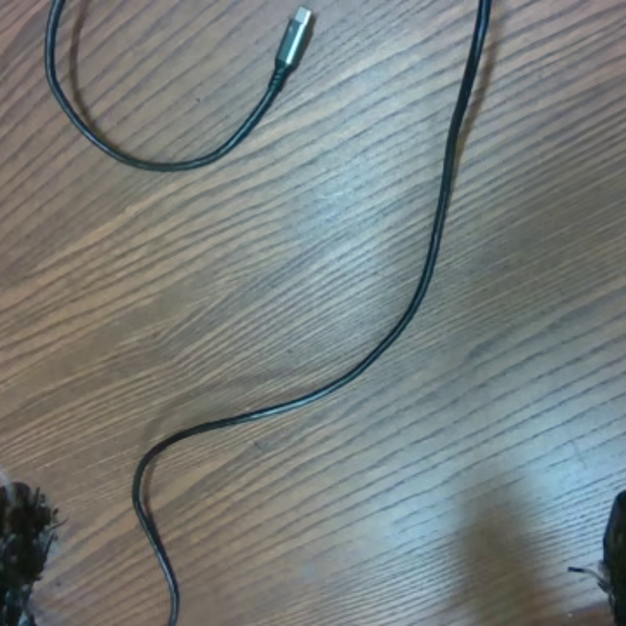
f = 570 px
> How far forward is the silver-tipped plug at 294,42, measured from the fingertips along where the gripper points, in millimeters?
250 mm.
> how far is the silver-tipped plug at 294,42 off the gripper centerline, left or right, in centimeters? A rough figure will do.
Left: 2 cm.
